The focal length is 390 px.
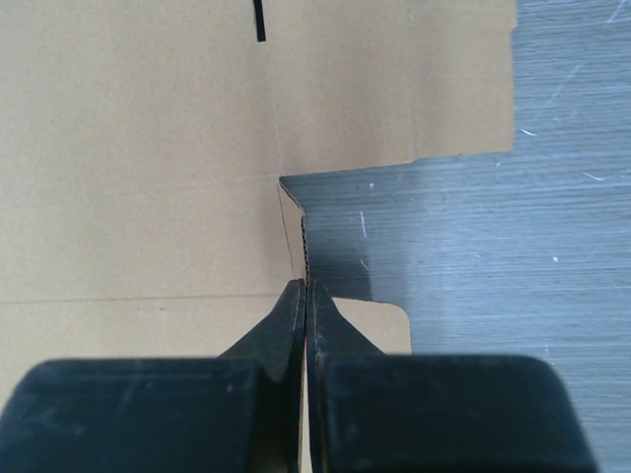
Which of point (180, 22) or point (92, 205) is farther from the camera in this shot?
point (92, 205)

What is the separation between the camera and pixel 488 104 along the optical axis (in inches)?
7.86

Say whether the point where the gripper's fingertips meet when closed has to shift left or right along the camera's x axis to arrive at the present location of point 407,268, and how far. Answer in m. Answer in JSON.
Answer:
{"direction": "right", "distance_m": 0.065}

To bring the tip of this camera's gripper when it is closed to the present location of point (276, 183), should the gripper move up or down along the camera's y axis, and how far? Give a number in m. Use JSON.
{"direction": "up", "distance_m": 0.051}

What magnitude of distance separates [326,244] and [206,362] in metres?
0.22

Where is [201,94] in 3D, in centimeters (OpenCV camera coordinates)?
(-6.1, -8.3, 21.8)

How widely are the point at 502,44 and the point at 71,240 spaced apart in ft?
0.93

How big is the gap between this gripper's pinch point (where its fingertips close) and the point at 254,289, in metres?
0.10

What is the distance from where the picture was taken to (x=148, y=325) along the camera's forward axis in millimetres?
262

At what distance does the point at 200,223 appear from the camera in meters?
0.24

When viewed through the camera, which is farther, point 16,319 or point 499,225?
point 16,319

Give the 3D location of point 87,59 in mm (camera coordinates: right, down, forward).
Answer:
(-129, -105, 221)

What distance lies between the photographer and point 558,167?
229 millimetres

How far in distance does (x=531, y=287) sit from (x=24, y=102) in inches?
13.23

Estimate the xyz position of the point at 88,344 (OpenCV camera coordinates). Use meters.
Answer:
(-0.158, 0.074, 0.274)

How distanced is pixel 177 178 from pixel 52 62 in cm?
9.8

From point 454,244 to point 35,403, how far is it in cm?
24.1

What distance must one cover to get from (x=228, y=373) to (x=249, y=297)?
8.40 inches

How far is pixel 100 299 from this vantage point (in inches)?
10.39

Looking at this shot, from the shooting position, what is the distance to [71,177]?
9.60 inches

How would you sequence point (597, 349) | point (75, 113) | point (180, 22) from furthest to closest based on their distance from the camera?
1. point (597, 349)
2. point (75, 113)
3. point (180, 22)

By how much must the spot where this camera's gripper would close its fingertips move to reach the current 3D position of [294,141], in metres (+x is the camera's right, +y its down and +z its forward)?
(-0.007, -0.074, 0.068)

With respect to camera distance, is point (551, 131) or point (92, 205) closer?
point (551, 131)

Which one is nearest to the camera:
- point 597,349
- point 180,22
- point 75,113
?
point 180,22

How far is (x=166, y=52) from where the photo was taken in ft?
0.70

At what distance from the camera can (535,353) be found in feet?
0.84

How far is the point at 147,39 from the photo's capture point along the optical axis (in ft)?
0.70
